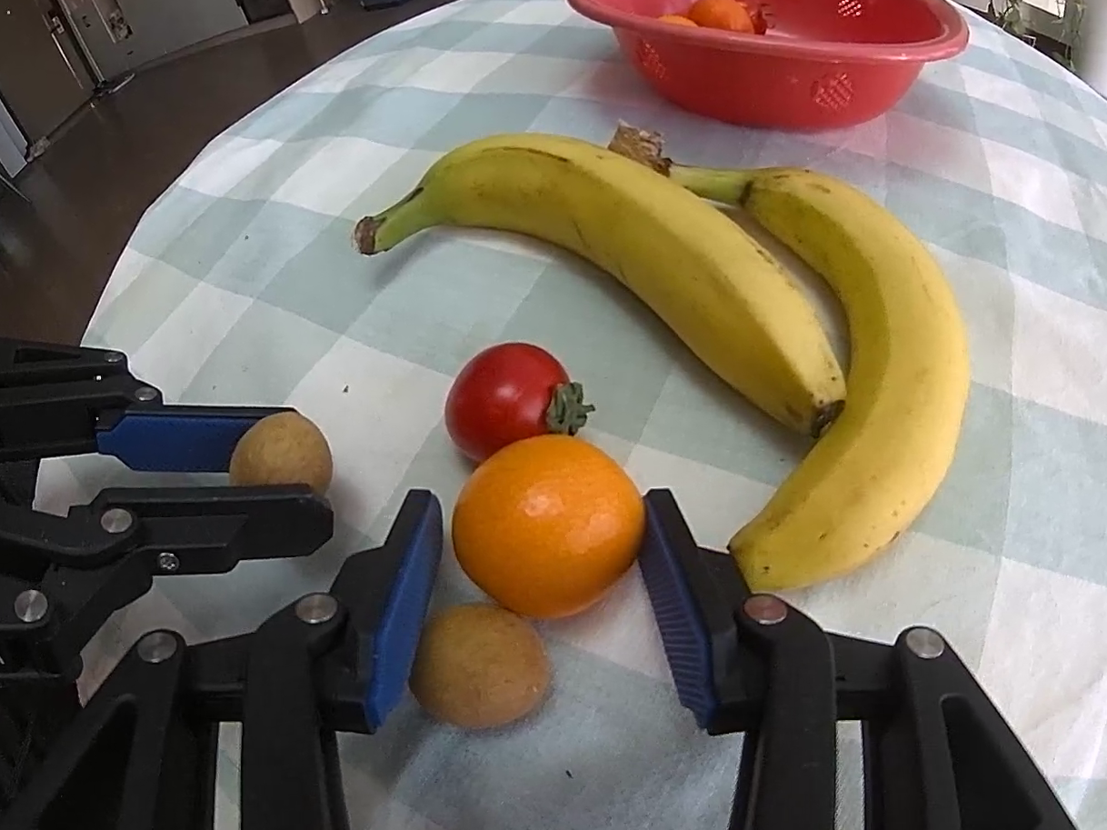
Query: Who is nearer to the camera, the kiwi at [479, 673] or the tomato at [510, 394]?
Result: the kiwi
Query: Tell me the distance from the camera to the red colander bowl at [842, 16]. No need to be exact.
Result: 24 centimetres
Query: To grasp the large orange at [550, 517], what opening width is needed? No need to be exact.
Result: 4 centimetres
Query: Estimate the distance between the camera and the large orange at [550, 517]. No need to be exact.
Result: 10 centimetres
